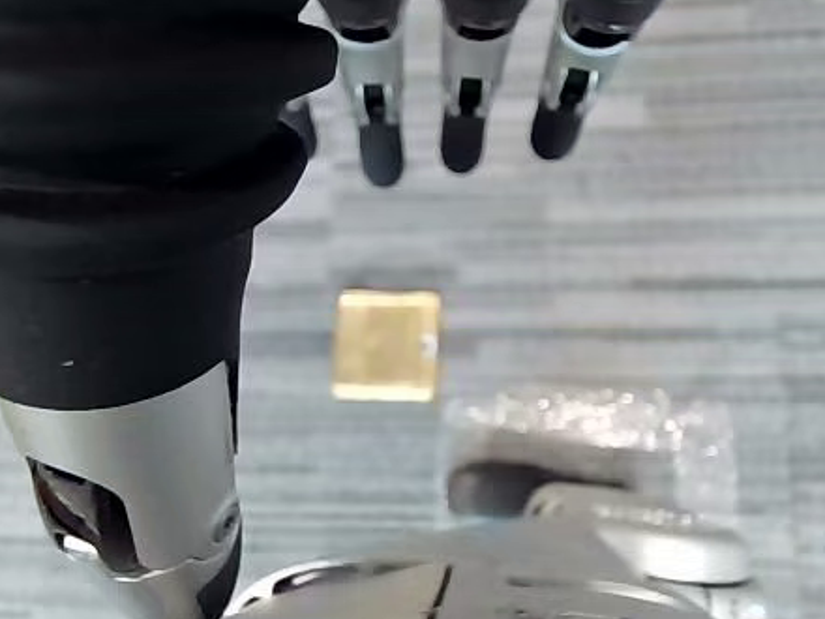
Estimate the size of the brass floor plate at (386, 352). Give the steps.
True span ≈ 11.8 cm
Opposite edges: (385, 399), (388, 291)
Span in the image = √((388 - 385)² + (399 - 291)²) = 108 px
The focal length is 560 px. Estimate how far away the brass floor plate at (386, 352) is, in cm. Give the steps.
Depth = focal length × true span / span in the image = 560 × 11.8 / 108 = 61.2 cm
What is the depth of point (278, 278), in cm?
64.0
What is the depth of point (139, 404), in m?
0.074
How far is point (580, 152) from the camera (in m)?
0.647
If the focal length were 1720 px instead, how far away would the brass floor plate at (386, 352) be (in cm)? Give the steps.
Depth = focal length × true span / span in the image = 1720 × 11.8 / 108 = 187.9 cm
